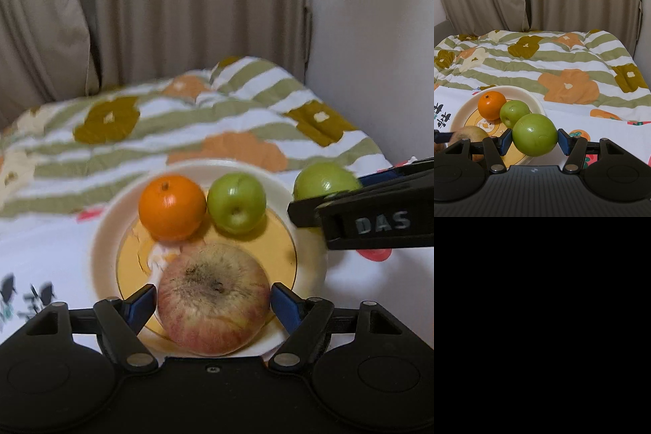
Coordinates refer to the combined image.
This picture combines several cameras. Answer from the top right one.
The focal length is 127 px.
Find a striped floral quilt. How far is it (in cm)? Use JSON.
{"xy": [548, 61], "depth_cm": 67.8}
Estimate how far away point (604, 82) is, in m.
0.519
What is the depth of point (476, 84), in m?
0.683
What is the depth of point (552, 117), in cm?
25.6
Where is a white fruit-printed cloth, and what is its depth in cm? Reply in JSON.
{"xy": [608, 126], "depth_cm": 22.1}
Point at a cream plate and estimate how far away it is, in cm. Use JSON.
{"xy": [530, 96], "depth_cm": 25.3}
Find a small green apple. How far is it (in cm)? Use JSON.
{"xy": [514, 113], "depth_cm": 21.0}
